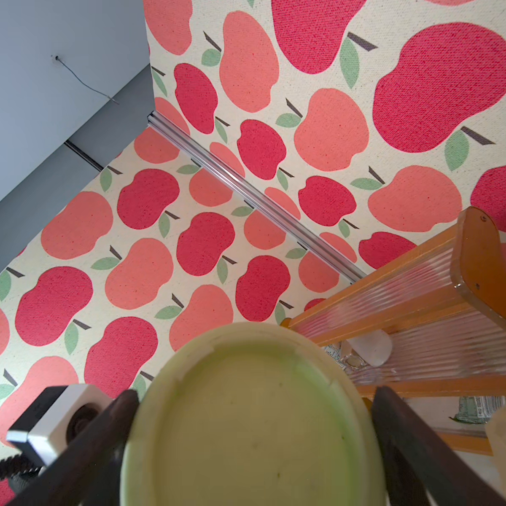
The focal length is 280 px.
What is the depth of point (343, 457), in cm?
8.4
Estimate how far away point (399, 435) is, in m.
0.08
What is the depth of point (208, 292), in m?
0.79
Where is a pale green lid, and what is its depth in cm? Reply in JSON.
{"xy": [251, 426], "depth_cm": 8.7}
